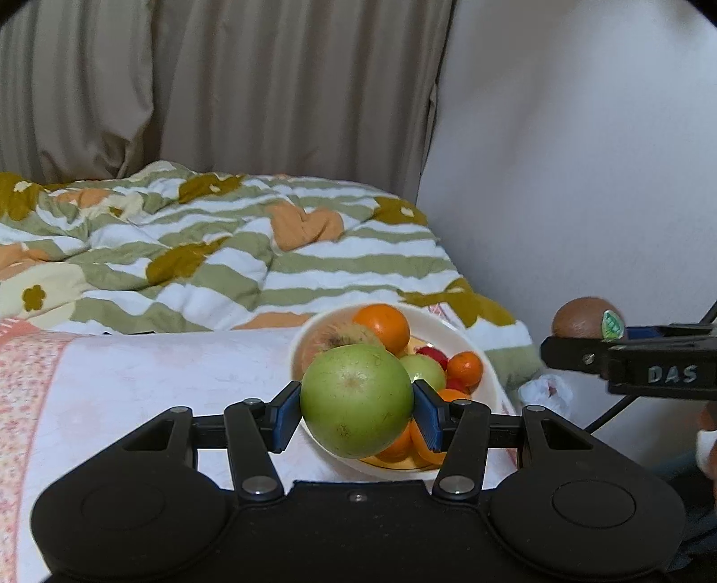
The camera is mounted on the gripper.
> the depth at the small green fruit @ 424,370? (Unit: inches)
Somewhere near 10.5in.
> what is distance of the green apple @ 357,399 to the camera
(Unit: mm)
Somewhere near 122mm.
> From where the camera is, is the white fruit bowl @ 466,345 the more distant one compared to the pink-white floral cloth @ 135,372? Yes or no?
Yes.
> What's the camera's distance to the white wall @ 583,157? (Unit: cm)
It's 57.4cm away.
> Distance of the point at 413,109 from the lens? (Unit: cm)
Roughly 116.4cm.
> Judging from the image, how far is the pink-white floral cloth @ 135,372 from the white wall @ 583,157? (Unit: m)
About 0.890m apart.
